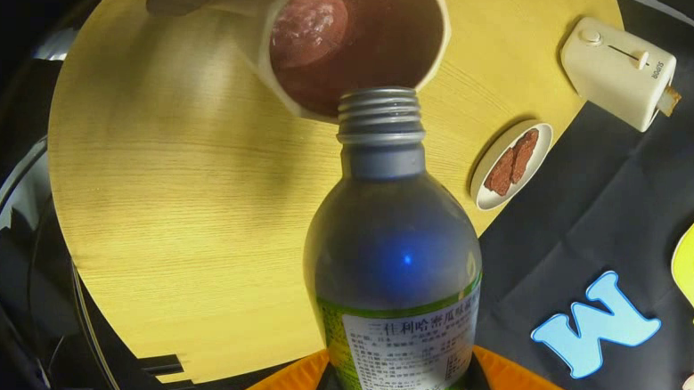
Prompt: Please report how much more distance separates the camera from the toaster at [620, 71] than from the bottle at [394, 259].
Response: 158 mm

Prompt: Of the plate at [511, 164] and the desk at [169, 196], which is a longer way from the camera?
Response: The plate

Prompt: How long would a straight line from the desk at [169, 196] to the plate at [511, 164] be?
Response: 485 mm

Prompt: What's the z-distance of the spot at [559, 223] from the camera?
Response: 620 mm

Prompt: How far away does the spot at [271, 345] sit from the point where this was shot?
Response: 469 mm

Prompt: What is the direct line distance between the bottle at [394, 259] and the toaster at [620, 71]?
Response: 449 mm

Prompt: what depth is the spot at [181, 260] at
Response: 262 mm

